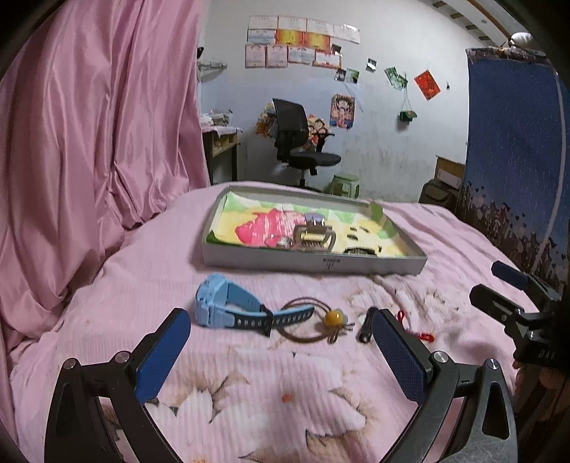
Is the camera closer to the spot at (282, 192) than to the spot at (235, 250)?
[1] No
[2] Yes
[1]
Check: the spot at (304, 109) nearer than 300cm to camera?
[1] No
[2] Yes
[2]
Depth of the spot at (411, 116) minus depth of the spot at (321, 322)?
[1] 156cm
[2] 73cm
[1]
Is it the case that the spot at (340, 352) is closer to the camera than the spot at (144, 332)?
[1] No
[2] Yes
[1]
